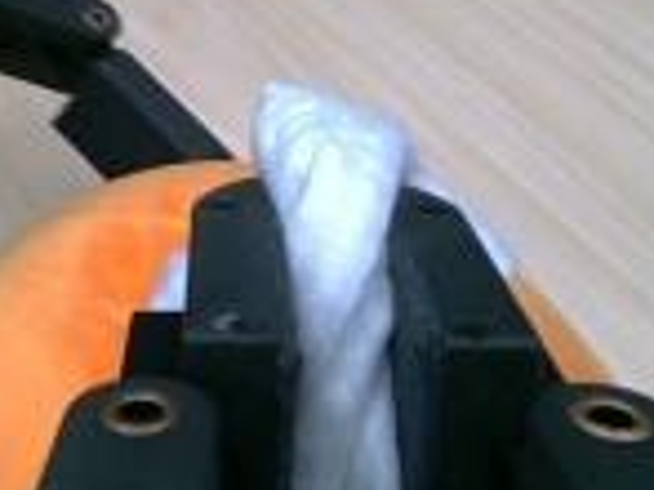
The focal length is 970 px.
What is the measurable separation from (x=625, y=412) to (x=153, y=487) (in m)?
0.03

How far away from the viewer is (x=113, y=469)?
6.2 cm

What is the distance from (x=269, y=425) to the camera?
0.07 meters

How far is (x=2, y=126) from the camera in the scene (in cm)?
29.7

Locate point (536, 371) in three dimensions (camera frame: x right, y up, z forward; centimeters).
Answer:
(1.6, -1.0, 7.6)

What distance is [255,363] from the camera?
74 mm

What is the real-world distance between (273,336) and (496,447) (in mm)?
19

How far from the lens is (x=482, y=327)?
0.255 feet

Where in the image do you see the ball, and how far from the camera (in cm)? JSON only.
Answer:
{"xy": [15, 340], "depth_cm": 11.5}

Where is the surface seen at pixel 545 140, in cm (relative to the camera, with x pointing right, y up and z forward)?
(6.9, 3.4, 31.9)

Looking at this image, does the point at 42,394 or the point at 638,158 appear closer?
the point at 42,394

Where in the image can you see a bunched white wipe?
[327,167]

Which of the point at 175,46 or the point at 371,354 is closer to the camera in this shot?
the point at 371,354

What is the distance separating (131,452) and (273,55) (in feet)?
0.92

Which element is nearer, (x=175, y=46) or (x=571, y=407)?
(x=571, y=407)

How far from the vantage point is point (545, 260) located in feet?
0.94

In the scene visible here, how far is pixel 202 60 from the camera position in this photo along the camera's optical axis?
0.33m

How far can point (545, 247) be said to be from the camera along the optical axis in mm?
289
